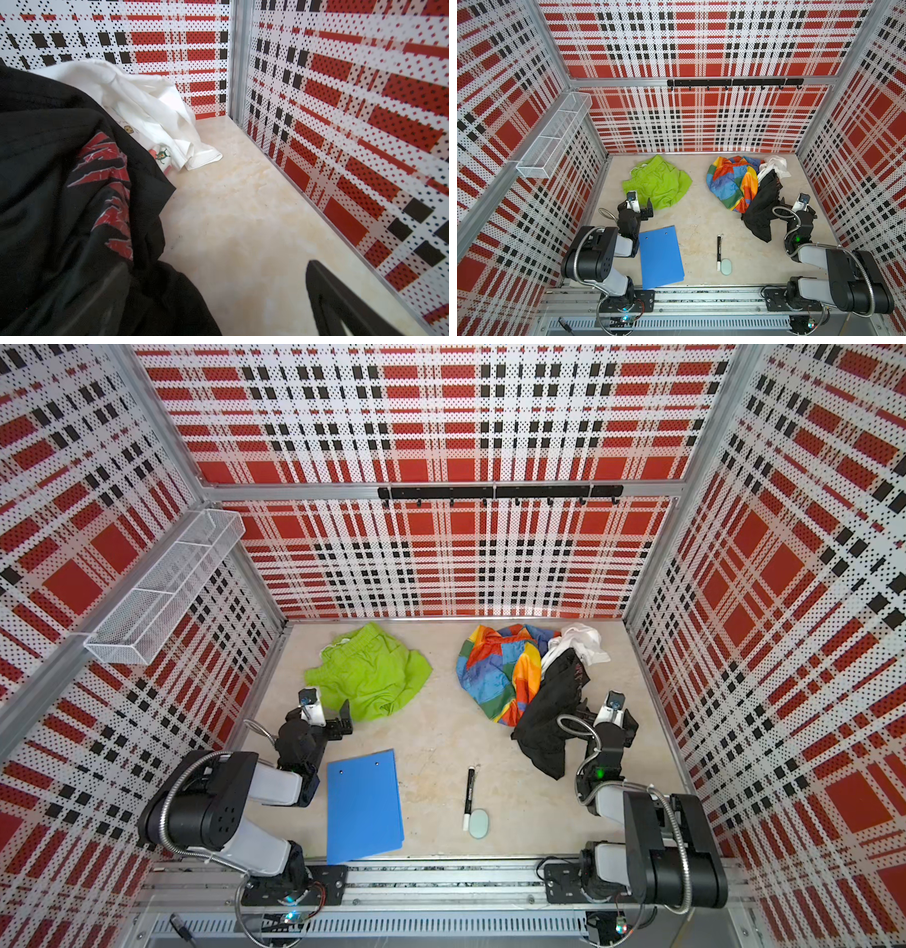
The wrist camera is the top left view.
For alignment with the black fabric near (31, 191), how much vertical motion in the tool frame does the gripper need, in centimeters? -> 3.3 centimeters up
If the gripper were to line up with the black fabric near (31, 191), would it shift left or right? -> left
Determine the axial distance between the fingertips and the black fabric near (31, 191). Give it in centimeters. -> approximately 2.0 centimeters
